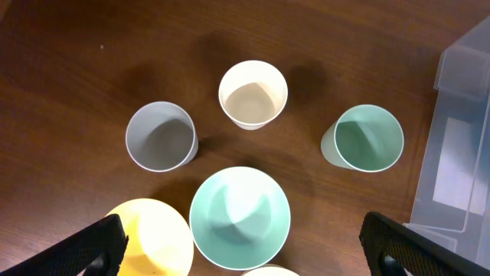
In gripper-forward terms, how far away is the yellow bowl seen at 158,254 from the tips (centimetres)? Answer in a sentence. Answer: The gripper's remaining advance to be level with the yellow bowl seen at 158,254 is 15.8 centimetres.
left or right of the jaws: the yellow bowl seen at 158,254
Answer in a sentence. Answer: To grasp the yellow bowl seen at 158,254, the jaws have to slide left.
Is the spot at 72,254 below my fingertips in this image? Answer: Yes.
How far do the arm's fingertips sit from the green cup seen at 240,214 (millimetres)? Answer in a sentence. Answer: The separation between the fingertips and the green cup seen at 240,214 measures 254 millimetres.
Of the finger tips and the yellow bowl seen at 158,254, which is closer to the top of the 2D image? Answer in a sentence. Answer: The finger tips are nearer the top of the 2D image than the yellow bowl seen at 158,254.
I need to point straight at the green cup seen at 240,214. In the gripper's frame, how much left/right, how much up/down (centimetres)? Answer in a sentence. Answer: To line the gripper up with the green cup seen at 240,214 in its own frame, it should move 0.6 centimetres to the left and 17.0 centimetres down.
